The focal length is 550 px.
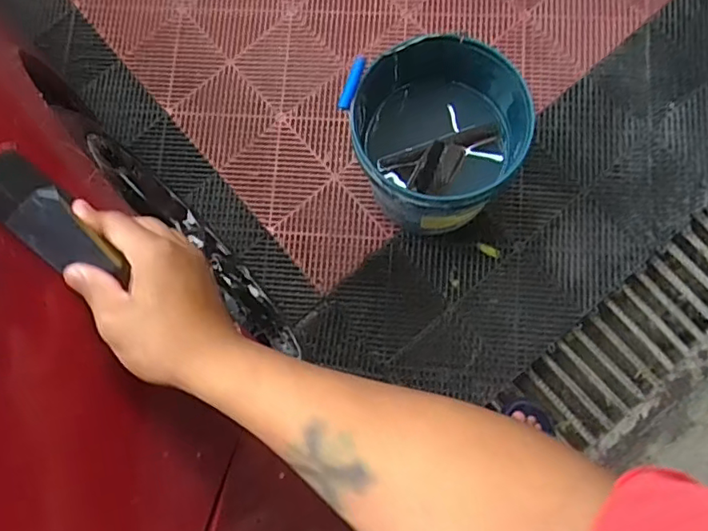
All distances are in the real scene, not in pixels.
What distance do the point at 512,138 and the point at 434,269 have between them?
1.148 ft

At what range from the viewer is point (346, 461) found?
1.002ft

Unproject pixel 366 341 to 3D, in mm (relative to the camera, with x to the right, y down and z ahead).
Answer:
(26, 167, 1220)

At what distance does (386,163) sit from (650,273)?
676 mm

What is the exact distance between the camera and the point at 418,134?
42.07 inches

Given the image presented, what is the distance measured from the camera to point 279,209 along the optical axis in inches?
51.33

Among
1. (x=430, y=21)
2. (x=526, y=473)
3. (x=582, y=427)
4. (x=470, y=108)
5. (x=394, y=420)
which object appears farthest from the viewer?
(x=430, y=21)

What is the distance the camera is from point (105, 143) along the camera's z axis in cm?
90.8

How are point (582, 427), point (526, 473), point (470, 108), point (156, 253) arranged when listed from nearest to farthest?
point (526, 473), point (156, 253), point (470, 108), point (582, 427)

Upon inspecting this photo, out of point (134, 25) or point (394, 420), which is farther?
point (134, 25)

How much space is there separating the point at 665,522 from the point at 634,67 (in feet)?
4.64

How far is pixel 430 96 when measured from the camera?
1.03 m

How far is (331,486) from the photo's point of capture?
31.6 centimetres

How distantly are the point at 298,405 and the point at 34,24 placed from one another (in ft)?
5.15

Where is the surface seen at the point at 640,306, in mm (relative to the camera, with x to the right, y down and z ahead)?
(653, 94, 1262)

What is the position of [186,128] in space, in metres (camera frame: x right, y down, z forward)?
(-0.415, -0.341, 1.373)

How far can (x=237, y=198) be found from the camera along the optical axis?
131.6cm

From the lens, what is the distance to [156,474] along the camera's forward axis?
38.5cm

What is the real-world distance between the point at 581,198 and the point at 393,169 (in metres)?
0.49

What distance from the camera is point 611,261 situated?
1.26m

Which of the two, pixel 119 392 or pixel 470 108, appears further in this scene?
pixel 470 108

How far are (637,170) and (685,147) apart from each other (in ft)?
0.45

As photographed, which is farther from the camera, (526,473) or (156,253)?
(156,253)
